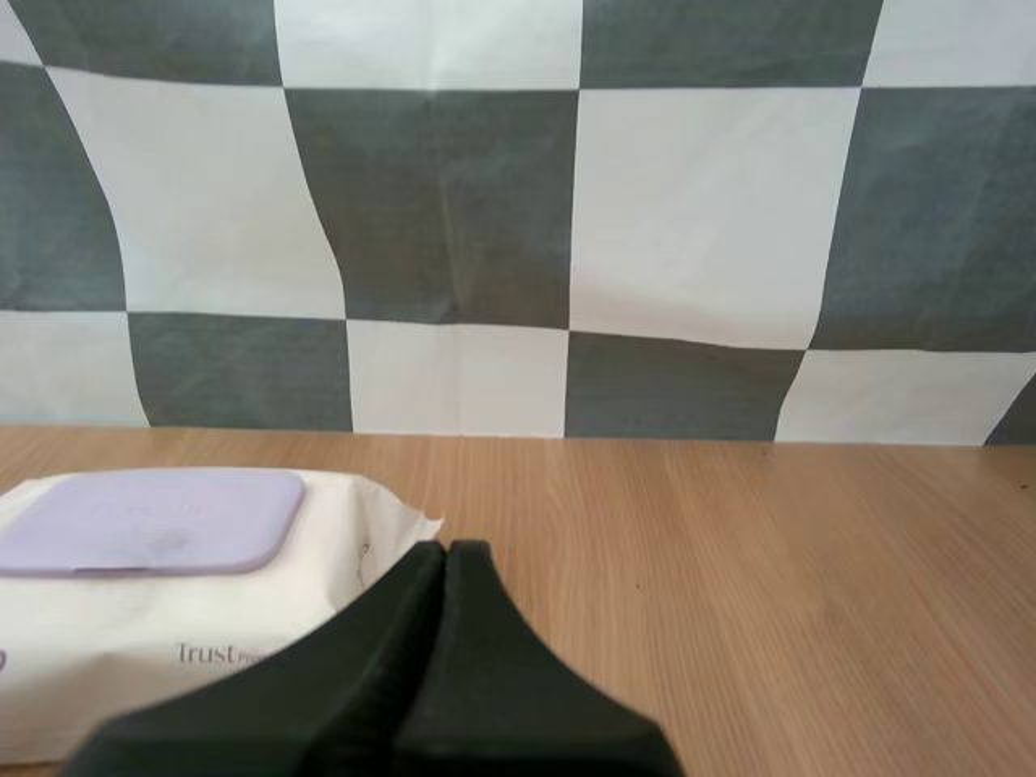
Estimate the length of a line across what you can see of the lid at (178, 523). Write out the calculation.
Real size ≈ 11.2 cm
Edges: (10, 523), (292, 523)
Apparent size = 292 - 10 = 282 px
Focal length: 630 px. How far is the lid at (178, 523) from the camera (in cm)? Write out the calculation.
Depth = focal length · real size / apparent size = 630 · 11.2 / 282 = 25.0 cm
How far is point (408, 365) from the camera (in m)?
0.442
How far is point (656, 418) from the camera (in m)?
0.452
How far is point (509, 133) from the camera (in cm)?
34.1
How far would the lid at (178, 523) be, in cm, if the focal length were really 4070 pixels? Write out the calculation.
Depth = focal length · real size / apparent size = 4070 · 11.2 / 282 = 161.6 cm
